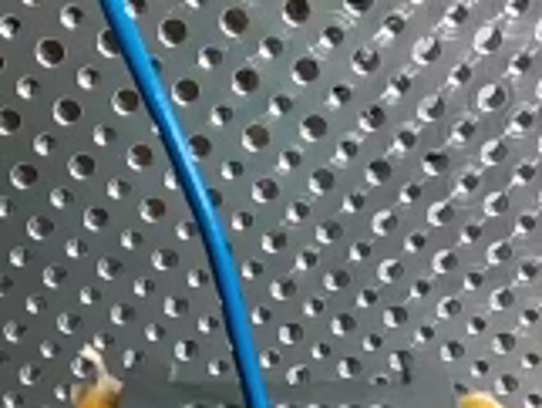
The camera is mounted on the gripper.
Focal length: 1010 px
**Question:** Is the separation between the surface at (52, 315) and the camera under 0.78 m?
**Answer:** Yes.

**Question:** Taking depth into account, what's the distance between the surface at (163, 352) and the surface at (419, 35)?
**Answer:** 0.150 m.

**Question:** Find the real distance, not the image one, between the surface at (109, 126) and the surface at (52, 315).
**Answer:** 0.078 m.

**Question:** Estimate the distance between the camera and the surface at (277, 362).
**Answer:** 0.385 m.

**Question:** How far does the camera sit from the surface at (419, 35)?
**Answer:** 0.333 m.

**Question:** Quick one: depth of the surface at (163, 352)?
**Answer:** 0.381 m.

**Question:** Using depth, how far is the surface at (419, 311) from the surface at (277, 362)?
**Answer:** 0.057 m.

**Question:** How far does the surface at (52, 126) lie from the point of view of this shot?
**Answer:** 0.340 m.

